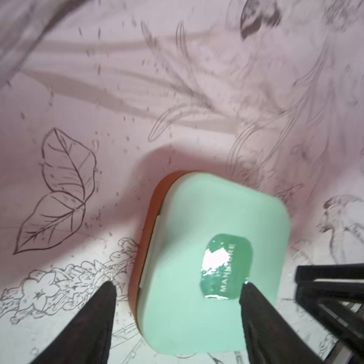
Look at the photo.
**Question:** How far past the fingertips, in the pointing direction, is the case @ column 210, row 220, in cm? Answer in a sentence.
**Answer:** Only counting the approach direction, the case @ column 210, row 220 is forward of the fingertip plane by 4.4 centimetres.

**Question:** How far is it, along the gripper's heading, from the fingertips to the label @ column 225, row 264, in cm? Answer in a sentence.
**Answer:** The fingertips would draw even with the label @ column 225, row 264 after a forward move of 3.7 centimetres.

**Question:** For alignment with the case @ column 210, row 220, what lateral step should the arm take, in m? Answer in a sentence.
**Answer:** The TCP must translate sideways to align with the case @ column 210, row 220, by 0.019 metres right.

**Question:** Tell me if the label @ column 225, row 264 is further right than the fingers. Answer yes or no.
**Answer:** yes

